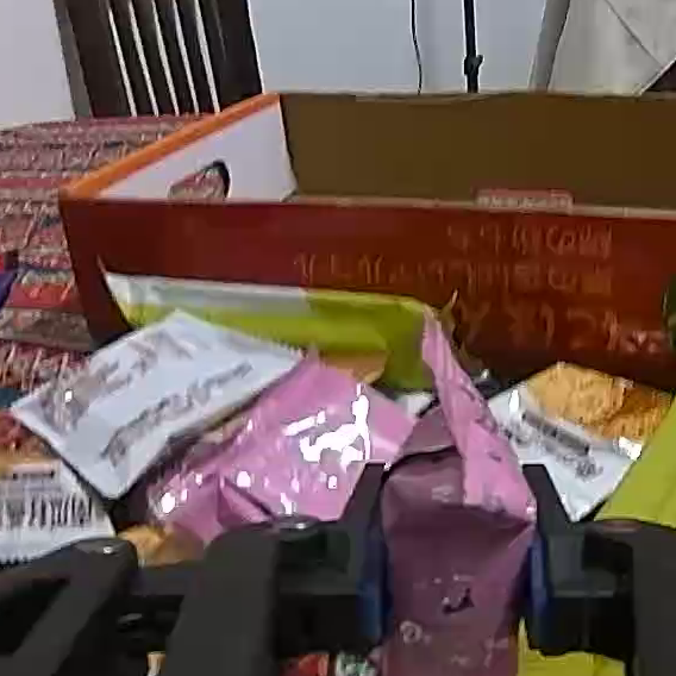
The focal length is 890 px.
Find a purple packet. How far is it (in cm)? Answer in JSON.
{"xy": [454, 509], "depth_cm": 10.4}
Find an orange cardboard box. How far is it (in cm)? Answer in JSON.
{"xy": [613, 236], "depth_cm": 30.2}
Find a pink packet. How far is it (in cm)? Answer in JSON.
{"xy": [295, 456], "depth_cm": 23.0}
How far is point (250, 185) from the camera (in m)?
0.531
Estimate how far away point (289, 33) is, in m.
1.527
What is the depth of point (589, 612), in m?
0.093
